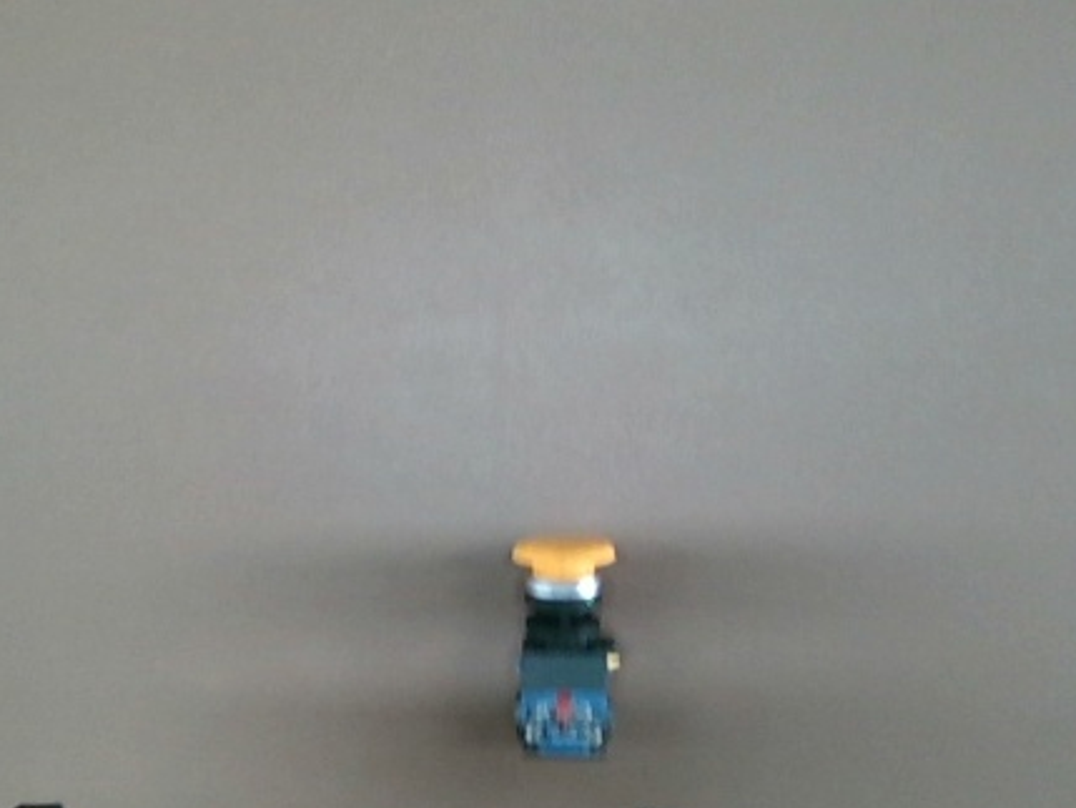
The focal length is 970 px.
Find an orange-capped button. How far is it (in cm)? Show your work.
Pixel: (565, 641)
Edge pixels: (565, 537), (569, 756)
Size in the image = sqrt((569 - 565)^2 + (756 - 537)^2) = 219 px
Physical size: about 8.1 cm
Distance = focal length * physical size / size in the image = 970 * 8.1 / 219 = 35.9 cm
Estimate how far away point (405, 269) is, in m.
0.387
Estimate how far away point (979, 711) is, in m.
0.366
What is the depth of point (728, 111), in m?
0.367
